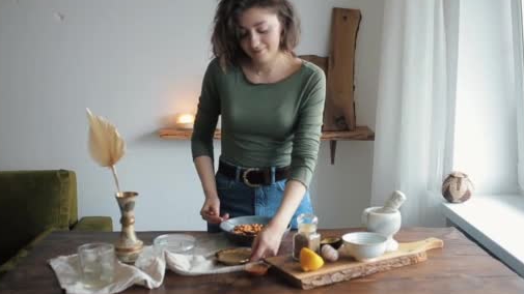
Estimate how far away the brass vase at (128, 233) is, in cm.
153.4
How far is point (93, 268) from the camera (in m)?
1.41
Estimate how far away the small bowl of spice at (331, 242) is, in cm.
159.7
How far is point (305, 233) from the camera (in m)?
1.52
